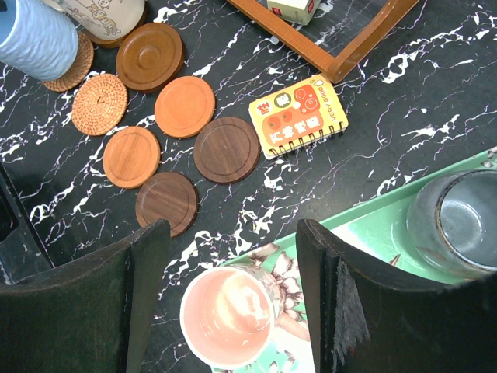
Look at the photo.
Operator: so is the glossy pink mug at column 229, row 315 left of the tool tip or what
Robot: yes
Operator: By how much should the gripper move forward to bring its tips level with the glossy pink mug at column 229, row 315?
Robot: 1.2 inches
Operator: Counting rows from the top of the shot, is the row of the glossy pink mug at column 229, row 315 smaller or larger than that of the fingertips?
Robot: larger
